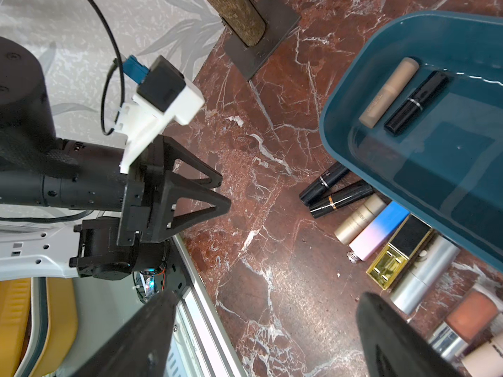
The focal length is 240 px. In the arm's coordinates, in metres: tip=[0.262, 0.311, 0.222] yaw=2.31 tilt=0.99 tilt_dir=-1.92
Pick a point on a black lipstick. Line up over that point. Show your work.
Black lipstick: pixel (415, 102)
Going straight down, the gripper lands at: (376, 281)
Error right in the picture ≈ 0.067 m
Error up in the picture ≈ 0.172 m
Picture right, in the arm's axes = (cos(yaw), sin(yaw)) = (cos(2.31), sin(2.31)) = (-0.674, 0.739)
Picture up, in the arm's axes = (-sin(yaw), cos(yaw)) = (-0.739, -0.674)
Move = error right × picture right + error up × picture up = 0.067 × (-0.674, 0.739) + 0.172 × (-0.739, -0.674) = (-0.172, -0.066) m
New position = tip + move = (0.262, 0.311) + (-0.172, -0.066) = (0.090, 0.245) m
Distance to move = √((-0.172)² + (-0.066)²) = 0.184 m
Lined up already (within 0.02 m)? 0.184 ≥ 0.02, so no
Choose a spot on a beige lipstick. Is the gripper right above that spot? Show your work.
Beige lipstick: pixel (389, 92)
Going straight down, the gripper lands at: (376, 281)
Error right in the picture ≈ 0.045 m
Error up in the picture ≈ 0.195 m
Picture right, in the arm's axes = (cos(yaw), sin(yaw)) = (cos(2.31), sin(2.31)) = (-0.674, 0.739)
Picture up, in the arm's axes = (-sin(yaw), cos(yaw)) = (-0.739, -0.674)
Move = error right × picture right + error up × picture up = 0.045 × (-0.674, 0.739) + 0.195 × (-0.739, -0.674) = (-0.174, -0.098) m
New position = tip + move = (0.262, 0.311) + (-0.174, -0.098) = (0.088, 0.213) m
Distance to move = √((-0.174)² + (-0.098)²) = 0.200 m
Lined up (within 0.02 m)? 0.200 ≥ 0.02, so no
